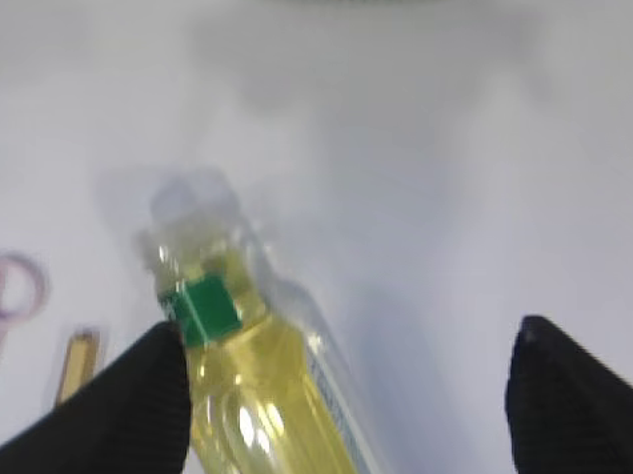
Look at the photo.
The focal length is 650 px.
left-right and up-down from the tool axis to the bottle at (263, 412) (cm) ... left: 3, down: 12
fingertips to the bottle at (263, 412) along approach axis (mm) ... 113
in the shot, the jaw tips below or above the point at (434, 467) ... above
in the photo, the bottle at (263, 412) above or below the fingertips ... below
